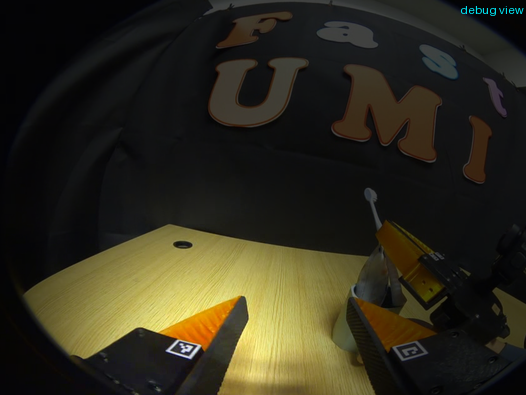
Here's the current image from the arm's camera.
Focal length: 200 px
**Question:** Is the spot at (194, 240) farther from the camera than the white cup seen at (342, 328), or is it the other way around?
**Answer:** The spot at (194, 240) is the more distant one.

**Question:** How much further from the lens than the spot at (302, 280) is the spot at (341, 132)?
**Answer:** Estimated 13.3 centimeters.

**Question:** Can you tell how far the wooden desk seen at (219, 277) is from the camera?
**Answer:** I'd say 38.4 centimeters.

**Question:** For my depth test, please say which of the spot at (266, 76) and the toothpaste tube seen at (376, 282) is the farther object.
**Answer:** The spot at (266, 76) is more distant.

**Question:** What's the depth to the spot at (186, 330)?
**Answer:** 8.6 centimeters from the camera.

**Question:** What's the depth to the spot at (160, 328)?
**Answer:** The spot at (160, 328) sits about 19.8 centimeters away.

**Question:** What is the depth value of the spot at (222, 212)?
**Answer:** Looks like 65.4 centimeters.

